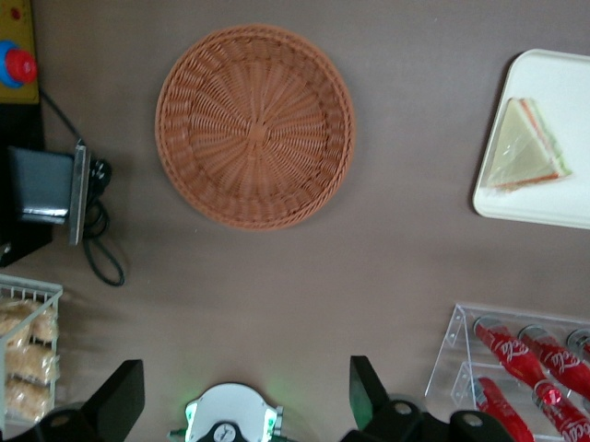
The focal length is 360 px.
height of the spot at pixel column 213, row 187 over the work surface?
21 millimetres

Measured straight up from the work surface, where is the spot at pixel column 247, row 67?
17 millimetres

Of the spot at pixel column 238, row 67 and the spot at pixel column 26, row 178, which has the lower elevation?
The spot at pixel column 238, row 67

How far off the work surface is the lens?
597 millimetres

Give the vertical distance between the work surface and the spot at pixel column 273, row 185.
16 millimetres

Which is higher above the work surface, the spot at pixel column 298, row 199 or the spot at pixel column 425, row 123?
The spot at pixel column 298, row 199

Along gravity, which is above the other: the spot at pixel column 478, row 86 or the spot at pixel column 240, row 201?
The spot at pixel column 240, row 201

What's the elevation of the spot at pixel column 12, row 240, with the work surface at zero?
90 millimetres

